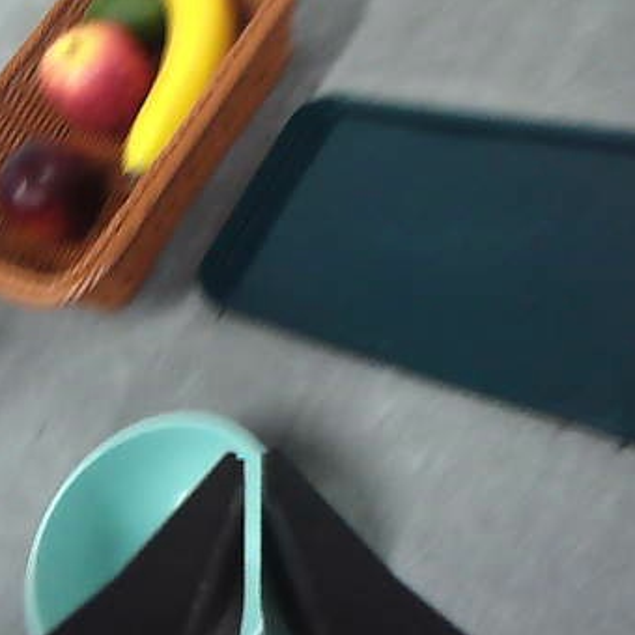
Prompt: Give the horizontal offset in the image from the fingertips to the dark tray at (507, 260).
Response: Maybe 5.1 in to the right.

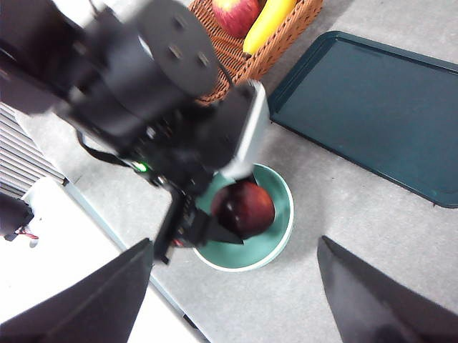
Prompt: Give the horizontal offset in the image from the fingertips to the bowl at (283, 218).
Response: Maybe 2.0 in to the right.

